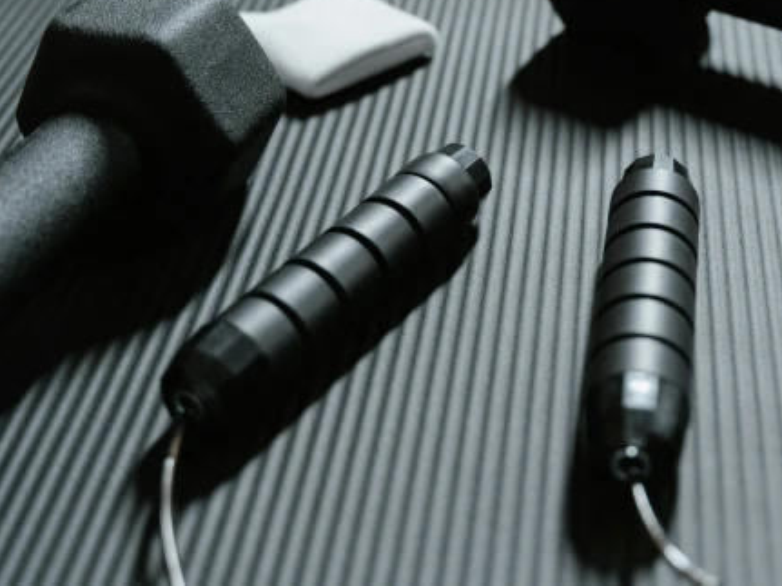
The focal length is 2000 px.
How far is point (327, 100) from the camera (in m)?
0.744
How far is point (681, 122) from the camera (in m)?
0.729
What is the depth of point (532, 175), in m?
0.702
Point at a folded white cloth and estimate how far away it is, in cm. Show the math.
Pixel: (338, 39)
Edges: (258, 42), (438, 35)
Apparent span = √((438 - 258)² + (42 - 35)²) = 180 px
True span ≈ 6.8 cm
Depth = focal length × true span / apparent span = 2000 × 6.8 / 180 = 75.6 cm
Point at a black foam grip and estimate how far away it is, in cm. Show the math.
Pixel: (331, 287)
Edges: (175, 410), (483, 164)
Apparent span = √((483 - 175)² + (410 - 164)²) = 394 px
True span ≈ 12.1 cm
Depth = focal length × true span / apparent span = 2000 × 12.1 / 394 = 61.4 cm
